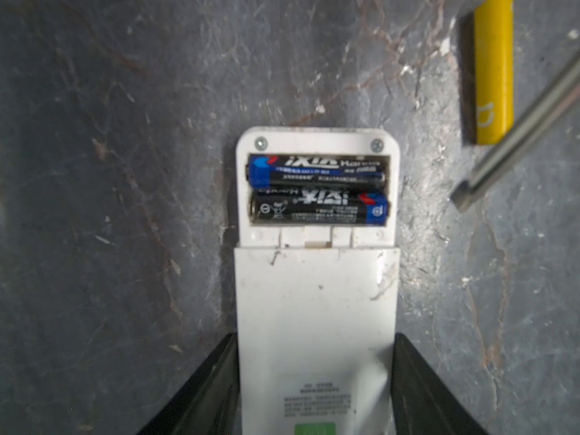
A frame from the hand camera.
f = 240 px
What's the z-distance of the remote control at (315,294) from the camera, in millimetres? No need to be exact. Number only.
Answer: 81
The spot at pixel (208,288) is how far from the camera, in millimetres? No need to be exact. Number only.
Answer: 101
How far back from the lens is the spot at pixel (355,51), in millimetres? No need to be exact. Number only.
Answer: 81
